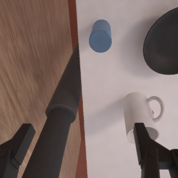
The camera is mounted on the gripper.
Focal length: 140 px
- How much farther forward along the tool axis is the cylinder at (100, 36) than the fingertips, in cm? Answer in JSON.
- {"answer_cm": 16.6}
